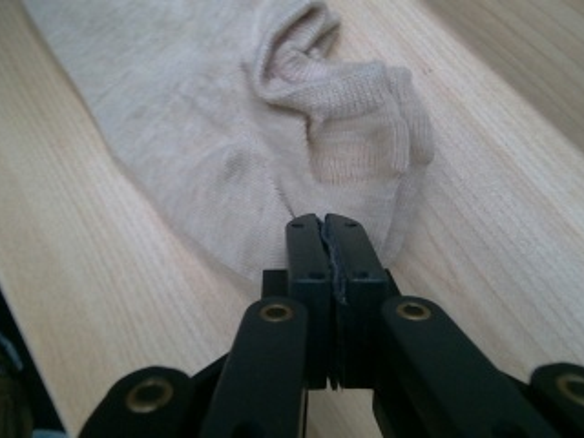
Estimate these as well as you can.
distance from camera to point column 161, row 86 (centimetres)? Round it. 14
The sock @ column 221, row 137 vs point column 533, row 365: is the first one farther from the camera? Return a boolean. true
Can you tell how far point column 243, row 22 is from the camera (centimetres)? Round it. 15
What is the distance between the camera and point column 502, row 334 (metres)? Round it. 0.11
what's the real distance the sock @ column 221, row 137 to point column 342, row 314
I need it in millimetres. 85
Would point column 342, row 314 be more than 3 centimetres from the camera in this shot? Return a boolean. true
